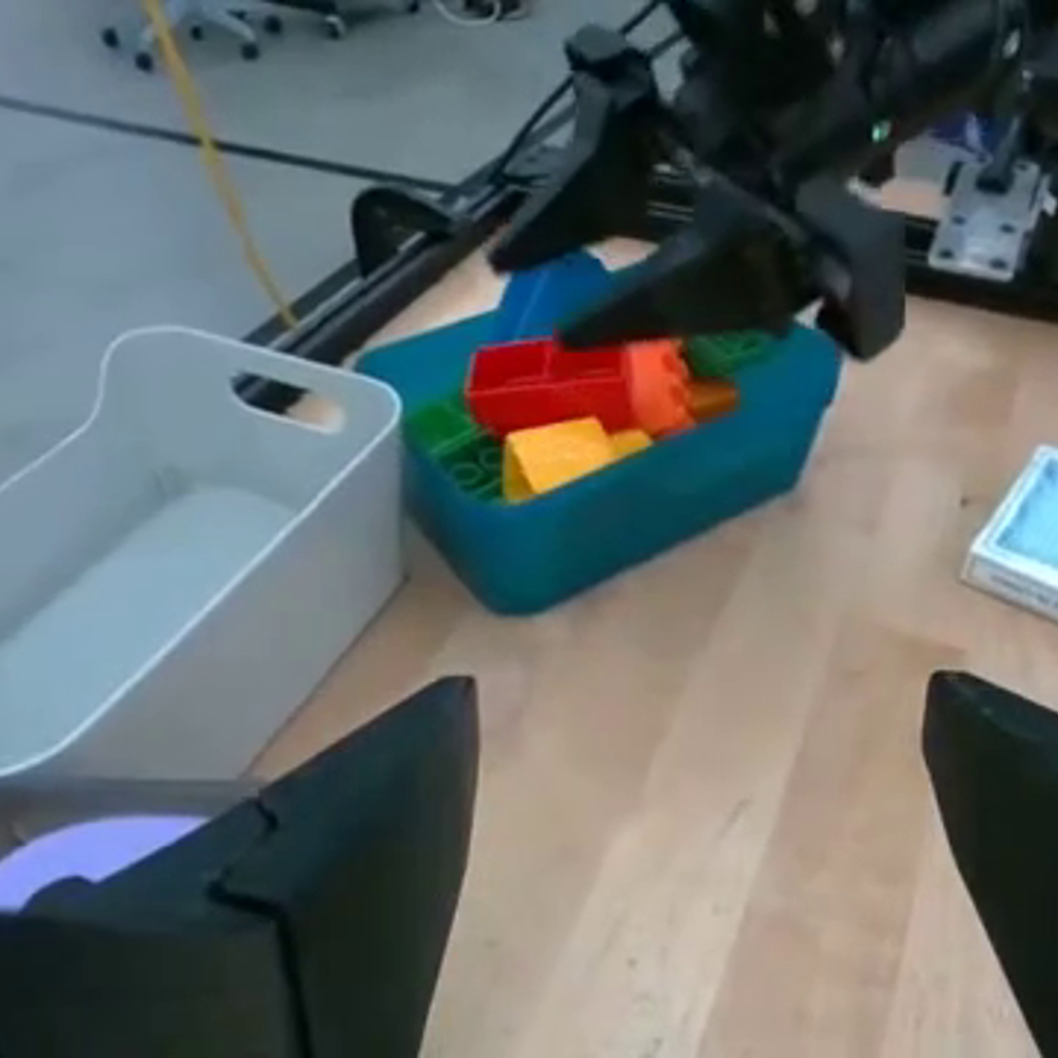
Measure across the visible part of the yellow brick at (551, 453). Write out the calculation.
Actual span ≈ 4.2 cm
Edges: (504, 472), (605, 432)
Apparent span = √((605 - 504)² + (472 - 432)²) = 109 px
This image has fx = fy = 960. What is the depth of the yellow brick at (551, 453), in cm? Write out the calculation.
Distance = focal length × actual span / apparent span = 960 × 4.2 / 109 = 37.0 cm
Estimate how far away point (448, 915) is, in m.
0.095
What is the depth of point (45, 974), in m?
0.039
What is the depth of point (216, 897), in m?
0.060
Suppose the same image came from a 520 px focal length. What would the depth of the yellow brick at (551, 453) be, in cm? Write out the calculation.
Distance = focal length × actual span / apparent span = 520 × 4.2 / 109 = 20.0 cm
